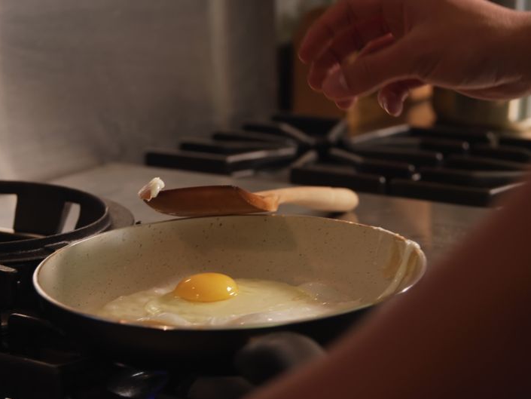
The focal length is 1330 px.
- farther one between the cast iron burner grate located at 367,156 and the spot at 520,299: the cast iron burner grate located at 367,156
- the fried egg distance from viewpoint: 793 millimeters
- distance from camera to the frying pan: 857 millimeters
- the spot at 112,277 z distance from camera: 817 millimeters
